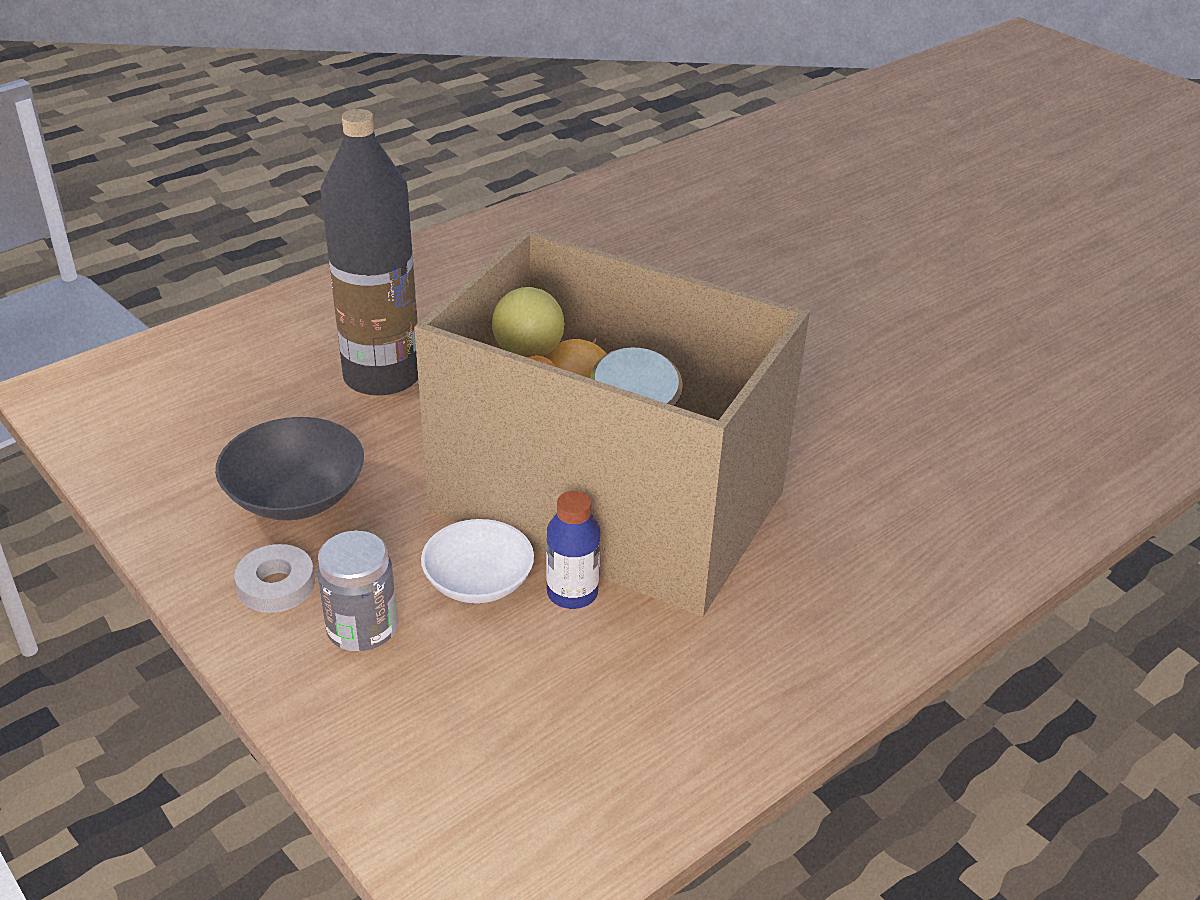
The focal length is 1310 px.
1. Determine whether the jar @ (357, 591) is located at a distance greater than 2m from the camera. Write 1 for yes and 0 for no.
0
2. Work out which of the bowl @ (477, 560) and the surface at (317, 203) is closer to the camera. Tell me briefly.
the bowl @ (477, 560)
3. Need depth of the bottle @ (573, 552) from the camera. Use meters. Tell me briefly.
About 1.17m.
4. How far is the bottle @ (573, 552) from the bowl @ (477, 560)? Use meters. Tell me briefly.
Straight line: 0.13m.
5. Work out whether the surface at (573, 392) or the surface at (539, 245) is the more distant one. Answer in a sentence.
The surface at (539, 245) is further.
